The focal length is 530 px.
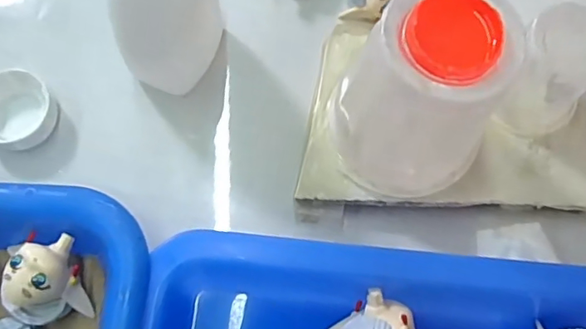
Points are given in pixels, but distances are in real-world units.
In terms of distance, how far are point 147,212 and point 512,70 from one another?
0.128 meters

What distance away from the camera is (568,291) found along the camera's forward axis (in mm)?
166

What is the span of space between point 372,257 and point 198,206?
0.068m

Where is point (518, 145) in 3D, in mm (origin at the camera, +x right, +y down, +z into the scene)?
(84, -7, 201)

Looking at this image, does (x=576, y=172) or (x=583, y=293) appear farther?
(x=576, y=172)

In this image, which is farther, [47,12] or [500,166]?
[47,12]

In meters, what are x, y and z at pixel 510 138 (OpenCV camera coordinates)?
(0.081, -0.010, 0.202)

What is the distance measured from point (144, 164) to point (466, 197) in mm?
121

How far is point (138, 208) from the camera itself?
19.0 centimetres

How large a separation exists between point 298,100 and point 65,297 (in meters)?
0.113

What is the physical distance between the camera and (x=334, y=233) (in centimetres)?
19.8

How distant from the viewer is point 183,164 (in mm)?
204

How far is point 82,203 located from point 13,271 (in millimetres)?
29

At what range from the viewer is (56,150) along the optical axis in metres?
0.201

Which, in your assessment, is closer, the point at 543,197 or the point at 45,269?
the point at 45,269

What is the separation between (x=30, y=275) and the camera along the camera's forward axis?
0.517ft

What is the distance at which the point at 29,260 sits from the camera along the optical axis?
15.9 cm

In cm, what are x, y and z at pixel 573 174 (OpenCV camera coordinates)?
(10.3, 0.4, 19.9)

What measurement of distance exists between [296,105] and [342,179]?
1.53 inches

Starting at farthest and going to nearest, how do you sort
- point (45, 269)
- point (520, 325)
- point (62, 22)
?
point (62, 22) > point (520, 325) > point (45, 269)

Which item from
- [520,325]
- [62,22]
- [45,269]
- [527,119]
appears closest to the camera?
[45,269]

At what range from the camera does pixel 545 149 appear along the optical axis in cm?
20.2

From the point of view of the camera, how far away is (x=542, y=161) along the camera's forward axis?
20.0 centimetres
